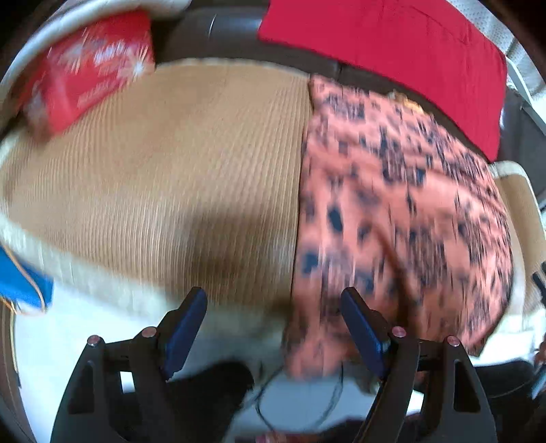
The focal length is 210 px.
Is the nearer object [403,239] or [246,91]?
[403,239]

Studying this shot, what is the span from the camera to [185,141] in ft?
0.634

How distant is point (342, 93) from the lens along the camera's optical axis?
0.944 ft

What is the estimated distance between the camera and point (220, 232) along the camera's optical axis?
0.162 m

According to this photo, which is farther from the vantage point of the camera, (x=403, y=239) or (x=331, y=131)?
(x=331, y=131)

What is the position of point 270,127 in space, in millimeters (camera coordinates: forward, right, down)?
(219, -2, -123)

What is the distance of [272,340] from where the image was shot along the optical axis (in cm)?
18.9

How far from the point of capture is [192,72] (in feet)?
0.982

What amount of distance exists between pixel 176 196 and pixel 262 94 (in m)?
0.208

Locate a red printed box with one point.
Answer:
(89, 68)

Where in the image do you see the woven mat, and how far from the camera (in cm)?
(170,170), 17.5 cm

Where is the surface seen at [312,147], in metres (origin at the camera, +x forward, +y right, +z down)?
(0.212, 0.045, -0.095)

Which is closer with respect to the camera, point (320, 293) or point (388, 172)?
point (320, 293)

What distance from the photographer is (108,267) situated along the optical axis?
0.154m

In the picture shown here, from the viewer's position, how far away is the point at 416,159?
9.24 inches

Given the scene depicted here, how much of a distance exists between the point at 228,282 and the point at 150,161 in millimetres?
144

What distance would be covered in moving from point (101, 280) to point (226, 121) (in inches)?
8.85

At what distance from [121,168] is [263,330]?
21.8 cm

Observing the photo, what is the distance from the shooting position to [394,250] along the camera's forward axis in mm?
167
